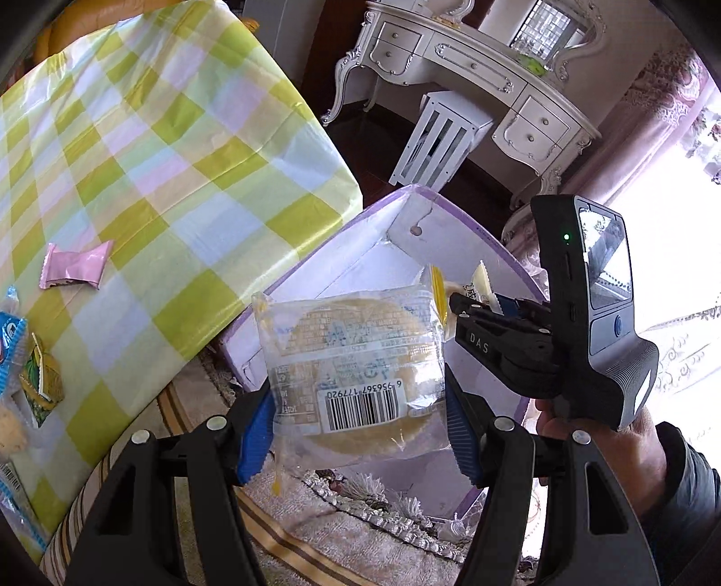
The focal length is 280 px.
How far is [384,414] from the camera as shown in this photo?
9.2 cm

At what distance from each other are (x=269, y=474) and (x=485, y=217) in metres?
1.532

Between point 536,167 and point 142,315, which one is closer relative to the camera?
point 142,315

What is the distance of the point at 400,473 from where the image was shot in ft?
0.881

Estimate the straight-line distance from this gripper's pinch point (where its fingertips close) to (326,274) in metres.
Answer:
0.198

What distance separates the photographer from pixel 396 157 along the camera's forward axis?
1.373m

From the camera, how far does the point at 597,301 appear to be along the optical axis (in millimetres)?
90

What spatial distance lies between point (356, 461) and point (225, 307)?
12.7 cm

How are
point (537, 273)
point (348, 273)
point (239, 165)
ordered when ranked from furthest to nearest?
point (537, 273) → point (348, 273) → point (239, 165)

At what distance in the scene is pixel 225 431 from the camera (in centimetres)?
6.9

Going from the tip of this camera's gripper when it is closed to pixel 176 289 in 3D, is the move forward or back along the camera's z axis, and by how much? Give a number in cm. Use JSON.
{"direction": "forward", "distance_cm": 2.8}

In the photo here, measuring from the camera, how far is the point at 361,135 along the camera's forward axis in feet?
4.564

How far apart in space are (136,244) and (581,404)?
0.295m

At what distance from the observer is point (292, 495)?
10.7 cm

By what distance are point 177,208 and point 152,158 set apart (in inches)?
3.66

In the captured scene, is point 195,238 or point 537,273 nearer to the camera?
point 195,238

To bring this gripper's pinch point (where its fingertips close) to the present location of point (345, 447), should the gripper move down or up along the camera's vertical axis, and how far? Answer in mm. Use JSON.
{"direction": "down", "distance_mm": 19}

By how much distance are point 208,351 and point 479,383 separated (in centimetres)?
31.7

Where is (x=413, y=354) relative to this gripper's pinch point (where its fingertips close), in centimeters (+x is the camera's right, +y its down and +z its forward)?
(1.9, -1.5, -3.3)

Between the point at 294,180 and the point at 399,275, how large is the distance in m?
0.212

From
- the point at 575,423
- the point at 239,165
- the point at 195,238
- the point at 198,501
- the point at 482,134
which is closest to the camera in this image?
the point at 198,501

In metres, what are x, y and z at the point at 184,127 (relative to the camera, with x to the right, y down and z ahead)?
(-0.192, -0.188, 0.213)

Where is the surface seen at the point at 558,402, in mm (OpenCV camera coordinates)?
(95, 49, 103)

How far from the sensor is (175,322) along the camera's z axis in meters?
0.149

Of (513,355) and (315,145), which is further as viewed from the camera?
(315,145)

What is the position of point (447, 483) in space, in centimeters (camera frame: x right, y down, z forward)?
(8.5, 18.3, 22.3)

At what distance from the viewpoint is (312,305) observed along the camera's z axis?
0.102 m
